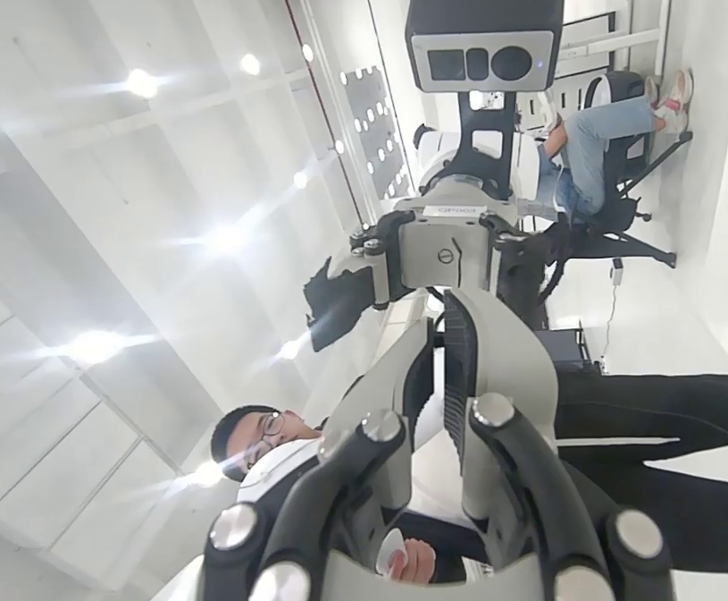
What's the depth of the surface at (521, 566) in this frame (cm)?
About 5.8cm
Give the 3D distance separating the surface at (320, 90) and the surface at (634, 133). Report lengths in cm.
About 516.6cm
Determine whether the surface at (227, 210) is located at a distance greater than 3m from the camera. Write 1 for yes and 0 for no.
1
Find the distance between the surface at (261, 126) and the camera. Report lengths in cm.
About 522.4cm
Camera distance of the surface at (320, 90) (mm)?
About 6141mm
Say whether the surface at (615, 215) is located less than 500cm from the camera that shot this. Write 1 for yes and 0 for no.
1
